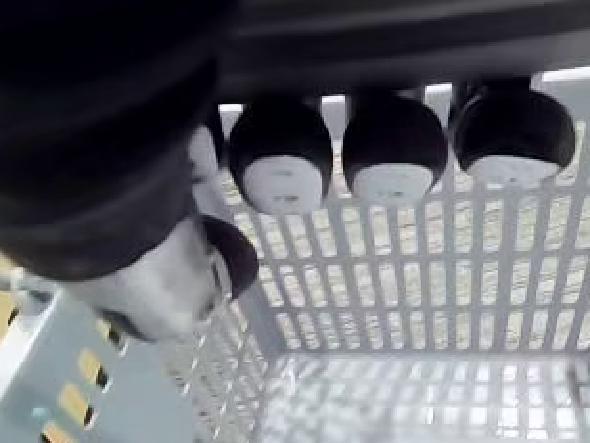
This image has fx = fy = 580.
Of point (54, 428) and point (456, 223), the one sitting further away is point (456, 223).
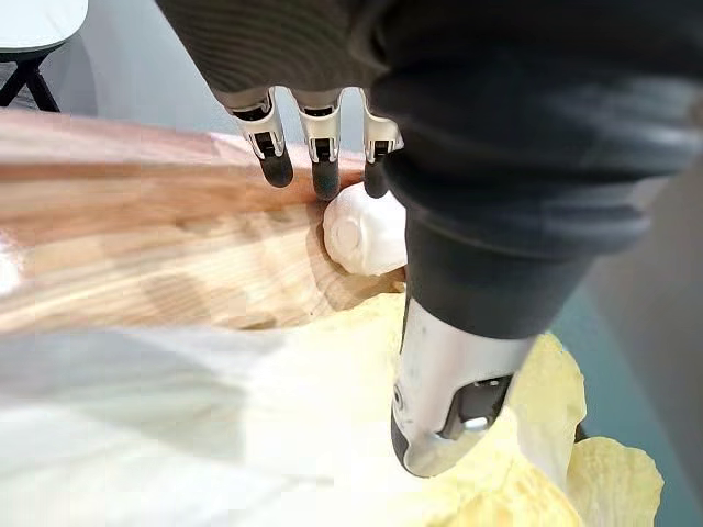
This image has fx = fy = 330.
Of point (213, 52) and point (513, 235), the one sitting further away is point (213, 52).
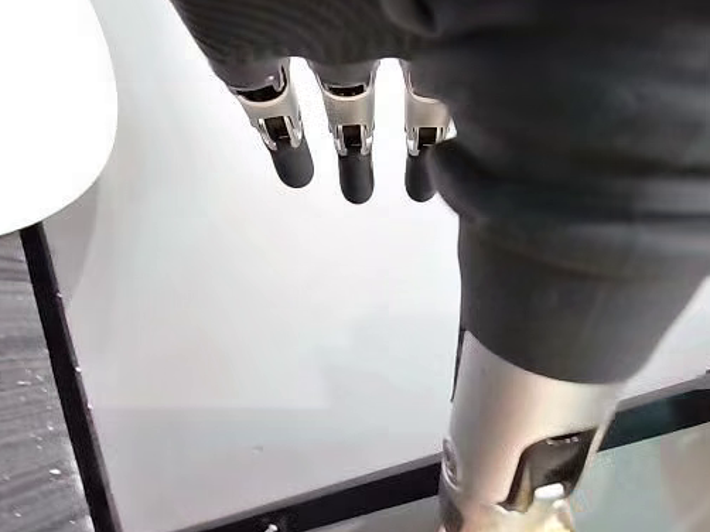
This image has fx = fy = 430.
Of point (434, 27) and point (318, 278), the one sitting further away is point (318, 278).
